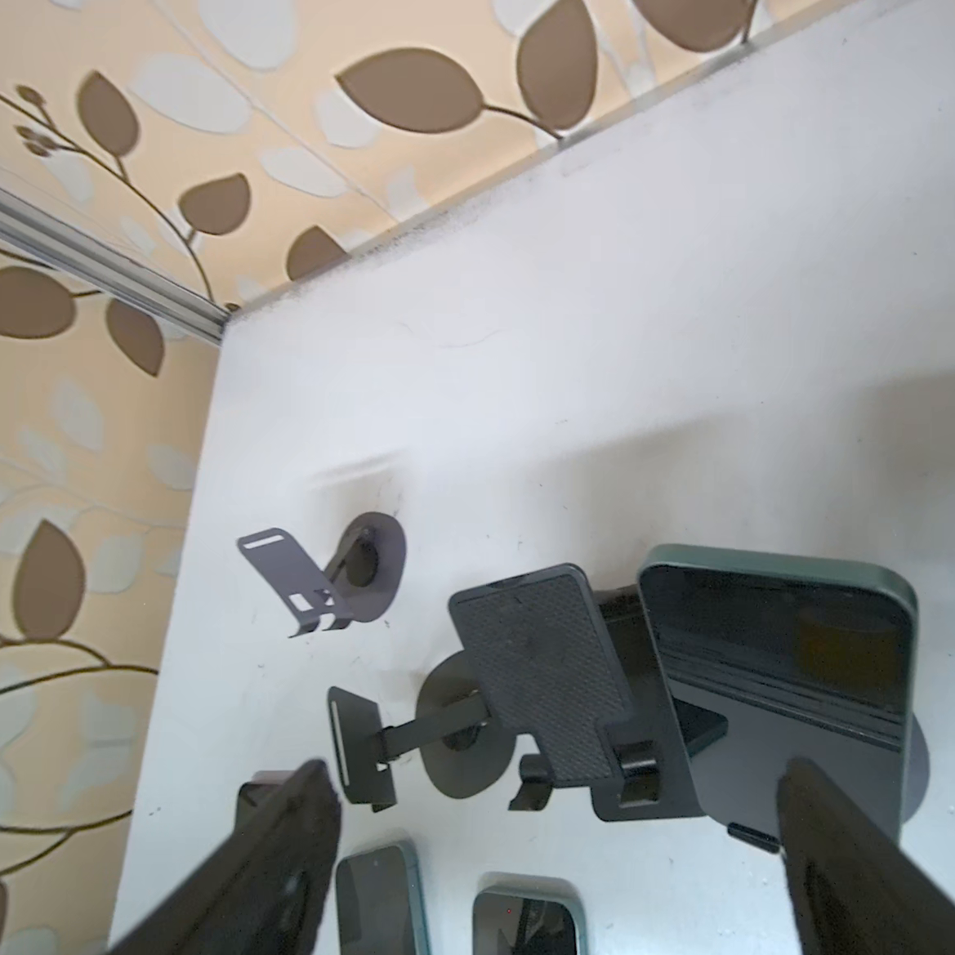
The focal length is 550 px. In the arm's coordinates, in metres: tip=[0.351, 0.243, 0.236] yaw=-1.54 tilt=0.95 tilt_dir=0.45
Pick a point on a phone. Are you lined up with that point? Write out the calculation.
Phone: at (383, 937)
Spot straight below the gripper: (721, 742)
Error right in the image ≈ -0.254 m
Error up in the image ≈ -0.118 m
Image right, in the arm's axes = (cos(yaw), sin(yaw)) = (cos(-1.54), sin(-1.54)) = (0.031, -1.000)
Image up, in the arm's axes = (-sin(yaw), cos(yaw)) = (1.000, 0.031)
Move = error right · image right + error up · image up = -0.254 · (0.031, -1.000) + (-0.118) · (1.000, 0.031) = (-0.126, 0.250) m
New position = tip + move = (0.351, 0.243) + (-0.126, 0.250) = (0.225, 0.493) m
Length of the move = √((-0.126)² + 0.250²) = 0.280 m
Lined up (within 0.02 m)? 0.280 ≥ 0.02, so no
